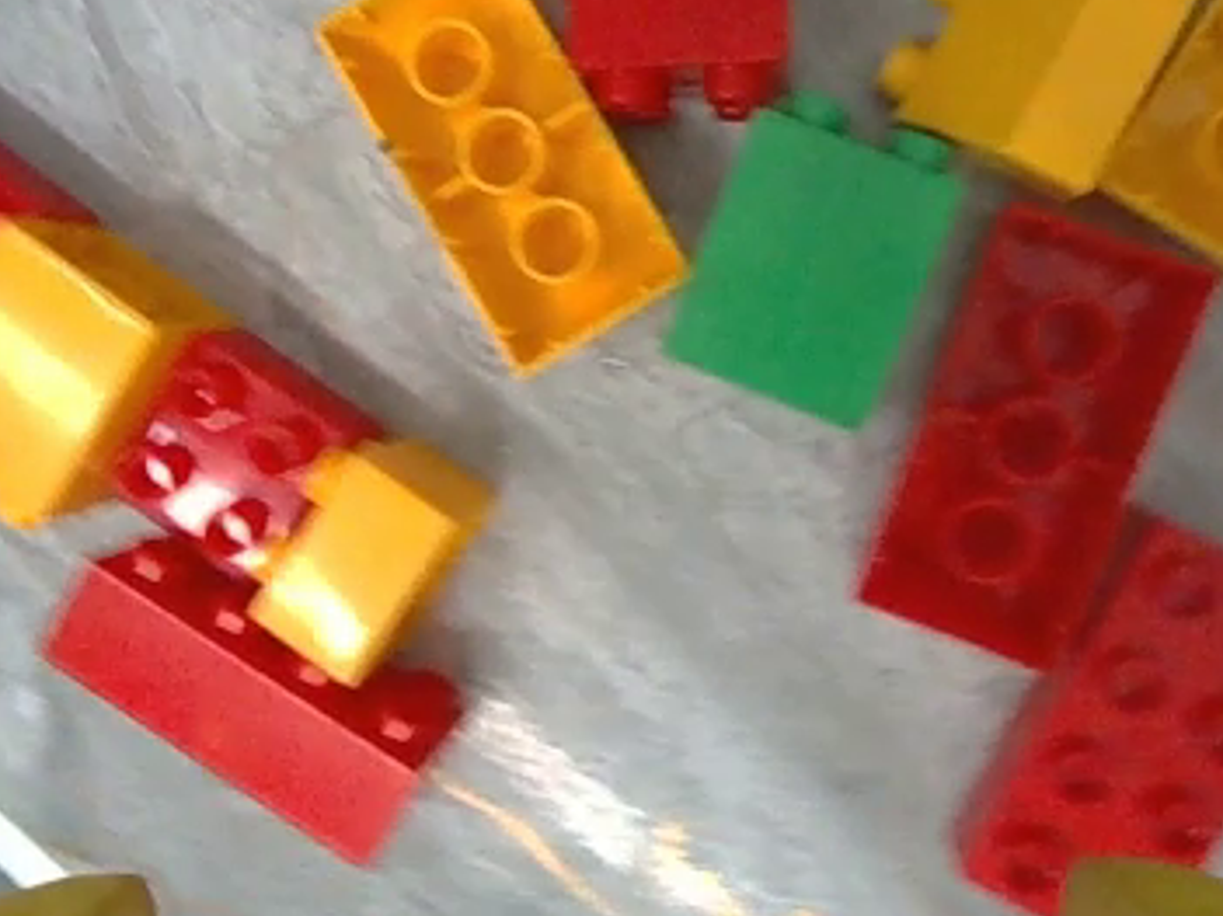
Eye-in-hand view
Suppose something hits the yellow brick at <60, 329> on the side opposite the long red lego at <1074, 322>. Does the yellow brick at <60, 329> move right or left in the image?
Right
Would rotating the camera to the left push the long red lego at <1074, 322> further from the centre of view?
Yes
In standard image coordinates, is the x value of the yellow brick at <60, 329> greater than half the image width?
No
